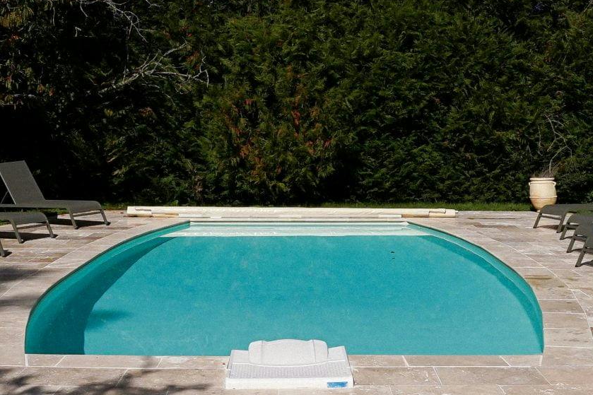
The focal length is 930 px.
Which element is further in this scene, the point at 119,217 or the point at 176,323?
the point at 119,217

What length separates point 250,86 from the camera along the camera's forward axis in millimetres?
15758

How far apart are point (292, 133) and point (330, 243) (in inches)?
110

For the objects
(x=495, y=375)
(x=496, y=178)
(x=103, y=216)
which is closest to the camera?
(x=495, y=375)

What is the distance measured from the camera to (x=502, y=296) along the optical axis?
10019 millimetres

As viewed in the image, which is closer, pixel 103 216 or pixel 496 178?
pixel 103 216

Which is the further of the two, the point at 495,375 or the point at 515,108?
the point at 515,108

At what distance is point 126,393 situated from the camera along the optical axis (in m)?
6.03

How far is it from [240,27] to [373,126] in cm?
286

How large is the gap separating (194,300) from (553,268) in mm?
3884

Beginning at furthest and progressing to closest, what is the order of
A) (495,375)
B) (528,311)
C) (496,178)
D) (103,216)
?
(496,178), (103,216), (528,311), (495,375)

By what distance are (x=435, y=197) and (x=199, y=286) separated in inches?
259

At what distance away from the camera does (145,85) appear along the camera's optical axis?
16.2m

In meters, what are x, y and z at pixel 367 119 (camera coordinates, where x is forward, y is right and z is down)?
(16.03, 1.22, -1.36)

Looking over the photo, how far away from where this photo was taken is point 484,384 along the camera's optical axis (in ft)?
20.4

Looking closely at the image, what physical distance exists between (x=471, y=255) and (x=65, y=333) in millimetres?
5429

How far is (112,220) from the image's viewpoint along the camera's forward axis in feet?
47.5

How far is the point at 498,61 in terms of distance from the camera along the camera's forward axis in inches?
620

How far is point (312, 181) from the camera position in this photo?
1566cm

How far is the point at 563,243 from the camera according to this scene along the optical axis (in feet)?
39.5

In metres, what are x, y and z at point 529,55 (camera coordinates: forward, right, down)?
(15.76, 3.99, -2.44)

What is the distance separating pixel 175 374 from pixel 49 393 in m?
0.84

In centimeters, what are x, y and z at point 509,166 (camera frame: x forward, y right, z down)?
(1616, 368, -56)
